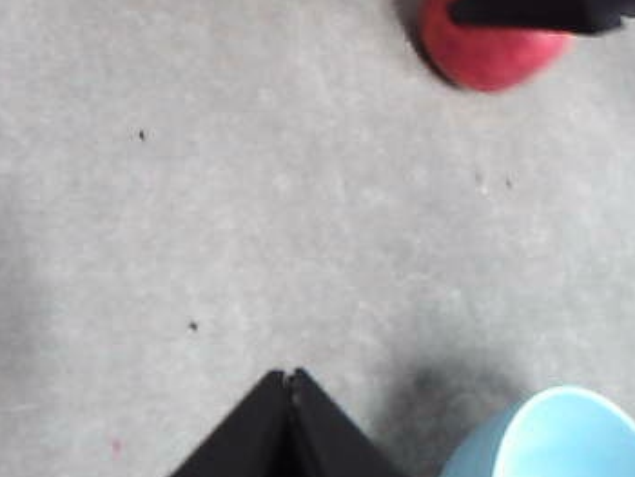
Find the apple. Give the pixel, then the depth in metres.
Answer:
[476,64], 0.412 metres

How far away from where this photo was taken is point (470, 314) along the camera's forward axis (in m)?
0.38

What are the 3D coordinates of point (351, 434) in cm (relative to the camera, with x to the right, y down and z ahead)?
(0.4, 2.5, 10.6)

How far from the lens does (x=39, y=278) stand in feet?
0.84

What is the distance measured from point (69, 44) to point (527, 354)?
0.825ft

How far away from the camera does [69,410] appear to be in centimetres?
24.8

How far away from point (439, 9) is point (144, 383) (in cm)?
24.1

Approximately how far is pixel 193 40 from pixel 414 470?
0.638ft

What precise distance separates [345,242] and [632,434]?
138mm

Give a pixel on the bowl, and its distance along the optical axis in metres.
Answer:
(579, 472), 0.355 metres

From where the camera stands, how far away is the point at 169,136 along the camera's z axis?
30.7cm

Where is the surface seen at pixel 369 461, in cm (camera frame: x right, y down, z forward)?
(0.6, 2.7, 9.9)

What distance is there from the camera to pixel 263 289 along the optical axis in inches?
12.26

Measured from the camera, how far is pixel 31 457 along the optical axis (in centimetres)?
23.6

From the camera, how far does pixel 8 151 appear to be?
26.3 centimetres

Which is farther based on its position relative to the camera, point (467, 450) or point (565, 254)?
point (565, 254)

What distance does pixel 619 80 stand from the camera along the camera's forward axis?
1.856 ft

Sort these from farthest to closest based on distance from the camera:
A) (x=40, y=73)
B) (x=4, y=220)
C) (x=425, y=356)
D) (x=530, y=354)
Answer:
(x=530, y=354) → (x=425, y=356) → (x=40, y=73) → (x=4, y=220)
